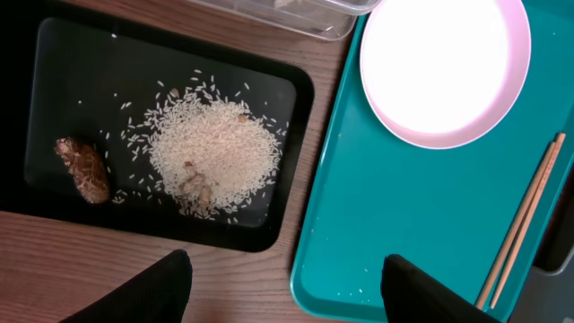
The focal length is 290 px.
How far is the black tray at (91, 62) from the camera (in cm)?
27.5
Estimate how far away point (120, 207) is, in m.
0.30
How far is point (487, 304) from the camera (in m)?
0.39
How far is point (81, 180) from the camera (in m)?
0.27
